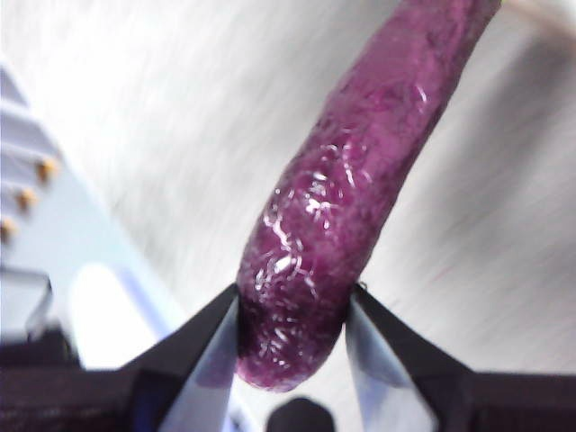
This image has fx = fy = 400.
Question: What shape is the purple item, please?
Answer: Long, with a rounded end

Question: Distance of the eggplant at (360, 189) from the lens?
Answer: Approximately 4.2 inches

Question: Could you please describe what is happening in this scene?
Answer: A glossy purple object that looks like an eggplant is positioned between the jaws of a gripper at the bottom of the view. Behind it is a blurry, pale surface. At the left edge there are out-of-focus white, light blue and dark shapes, along with a few small orange spots.

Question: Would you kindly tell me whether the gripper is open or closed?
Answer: Partly open, around an object

